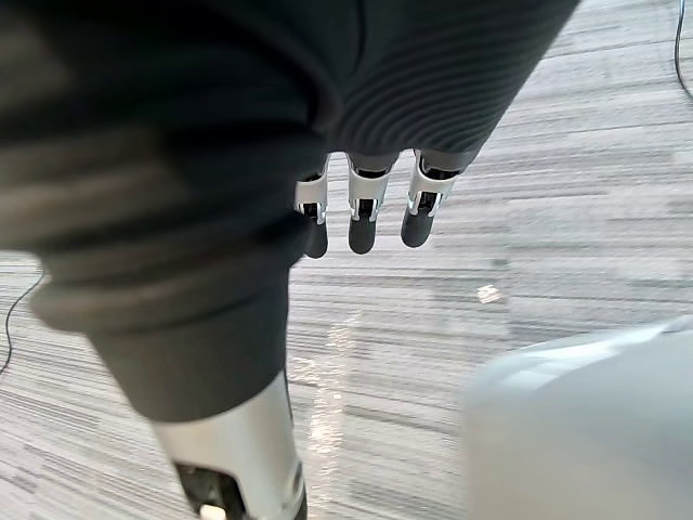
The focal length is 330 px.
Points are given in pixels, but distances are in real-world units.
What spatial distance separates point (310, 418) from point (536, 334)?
0.377 metres

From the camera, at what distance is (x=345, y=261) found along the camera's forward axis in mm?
618

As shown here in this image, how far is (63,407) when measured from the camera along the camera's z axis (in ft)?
2.707

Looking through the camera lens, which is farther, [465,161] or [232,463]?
[465,161]

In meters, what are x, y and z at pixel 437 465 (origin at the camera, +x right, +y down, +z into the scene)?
(0.141, 0.271, 0.466)

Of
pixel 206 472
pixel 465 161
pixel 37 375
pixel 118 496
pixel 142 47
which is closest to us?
pixel 142 47

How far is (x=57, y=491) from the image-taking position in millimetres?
761

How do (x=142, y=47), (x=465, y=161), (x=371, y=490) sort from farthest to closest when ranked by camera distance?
(x=371, y=490) > (x=465, y=161) > (x=142, y=47)

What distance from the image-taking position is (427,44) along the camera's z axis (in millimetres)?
61

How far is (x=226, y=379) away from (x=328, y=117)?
0.054 meters

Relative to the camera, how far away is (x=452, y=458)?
46.0 cm

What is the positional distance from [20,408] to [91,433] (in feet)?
1.032

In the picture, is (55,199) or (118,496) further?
(118,496)

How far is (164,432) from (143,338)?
0.020 meters

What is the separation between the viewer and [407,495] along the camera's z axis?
0.472 metres

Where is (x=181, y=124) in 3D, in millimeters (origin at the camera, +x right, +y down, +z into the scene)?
(-21, -20, 43)

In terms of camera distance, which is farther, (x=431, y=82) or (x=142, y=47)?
(x=431, y=82)

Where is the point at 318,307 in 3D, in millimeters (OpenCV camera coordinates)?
(-36, 63, 613)

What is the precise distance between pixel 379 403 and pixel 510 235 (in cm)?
33.8

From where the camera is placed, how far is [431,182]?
139 millimetres

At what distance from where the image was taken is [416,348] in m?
0.527

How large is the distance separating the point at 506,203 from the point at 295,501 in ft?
1.865

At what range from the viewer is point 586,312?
45.1 cm
